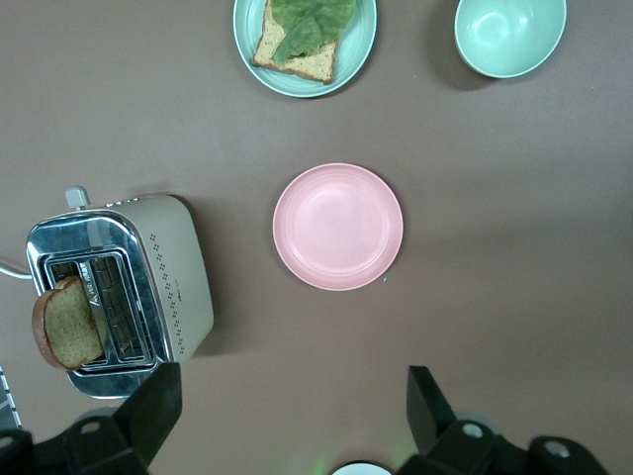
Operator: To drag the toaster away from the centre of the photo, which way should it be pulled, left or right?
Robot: left
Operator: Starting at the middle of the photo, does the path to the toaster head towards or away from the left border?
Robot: towards
